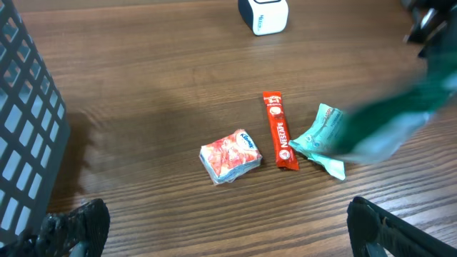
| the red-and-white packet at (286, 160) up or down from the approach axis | down |
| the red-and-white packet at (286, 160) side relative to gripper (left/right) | right |
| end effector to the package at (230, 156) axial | 186 mm |
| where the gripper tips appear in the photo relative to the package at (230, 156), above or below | below |
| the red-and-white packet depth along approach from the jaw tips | 200 mm |
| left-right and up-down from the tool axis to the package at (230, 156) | right: 2 mm, down: 94 mm |
